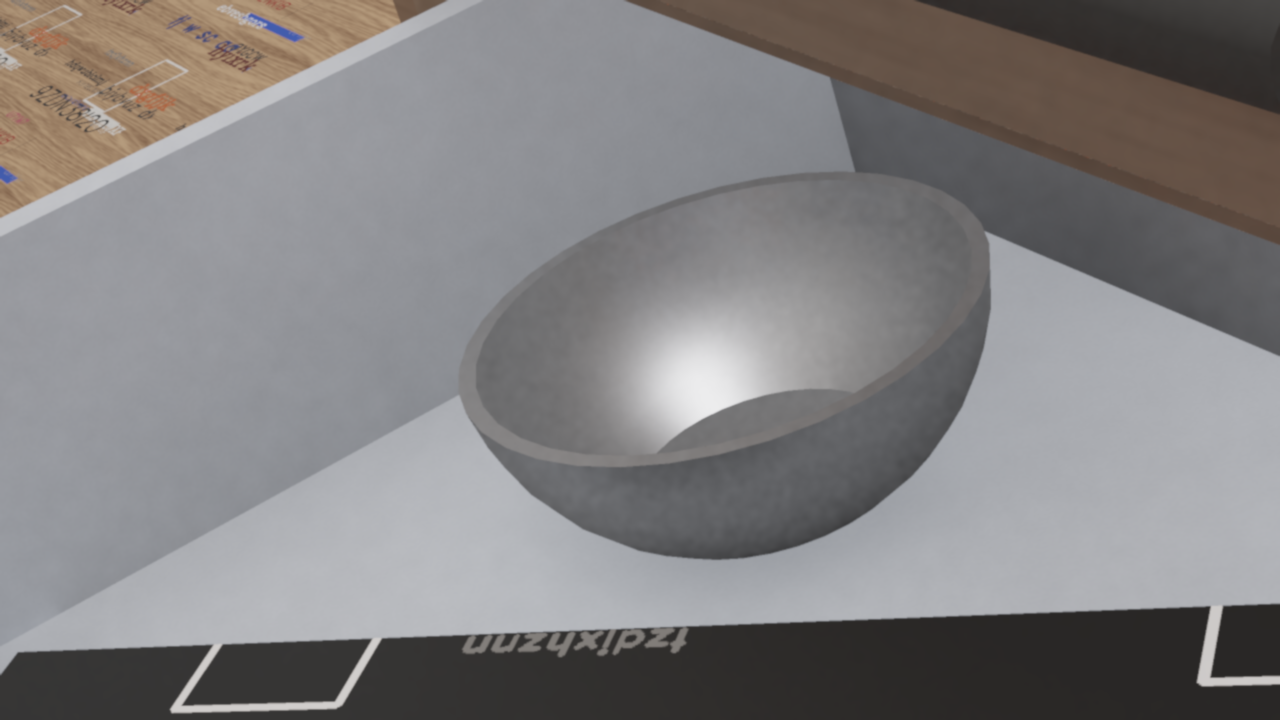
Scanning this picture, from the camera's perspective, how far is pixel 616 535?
396mm

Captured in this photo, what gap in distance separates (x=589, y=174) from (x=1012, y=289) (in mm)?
86

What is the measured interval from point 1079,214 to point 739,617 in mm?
107

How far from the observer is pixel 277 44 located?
4.463ft

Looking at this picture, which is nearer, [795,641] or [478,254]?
[795,641]

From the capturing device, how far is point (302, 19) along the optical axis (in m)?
1.384

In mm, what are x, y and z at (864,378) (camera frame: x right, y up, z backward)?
(39, -3, -438)

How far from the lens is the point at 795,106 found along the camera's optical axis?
506mm

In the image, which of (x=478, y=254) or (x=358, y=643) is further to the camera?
(x=478, y=254)

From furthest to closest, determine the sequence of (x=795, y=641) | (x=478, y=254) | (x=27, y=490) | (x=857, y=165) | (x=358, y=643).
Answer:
1. (x=857, y=165)
2. (x=478, y=254)
3. (x=27, y=490)
4. (x=358, y=643)
5. (x=795, y=641)

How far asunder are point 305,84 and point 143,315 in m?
0.051

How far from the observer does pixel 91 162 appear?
128.7 centimetres

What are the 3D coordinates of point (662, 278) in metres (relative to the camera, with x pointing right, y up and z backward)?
(0.004, 0.015, -0.450)

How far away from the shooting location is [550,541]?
432 millimetres

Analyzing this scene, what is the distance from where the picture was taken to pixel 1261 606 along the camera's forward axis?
30.2 centimetres

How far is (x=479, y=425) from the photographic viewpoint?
400 millimetres

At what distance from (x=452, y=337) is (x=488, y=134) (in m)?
0.040

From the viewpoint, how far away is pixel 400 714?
33.3cm

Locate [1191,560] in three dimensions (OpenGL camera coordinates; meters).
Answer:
(0.083, -0.030, -0.377)

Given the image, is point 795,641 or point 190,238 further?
point 190,238

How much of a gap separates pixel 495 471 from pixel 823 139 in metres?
0.107

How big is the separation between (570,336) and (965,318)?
8.5 cm

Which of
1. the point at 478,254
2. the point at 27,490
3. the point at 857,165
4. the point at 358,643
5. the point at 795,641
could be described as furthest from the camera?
the point at 857,165
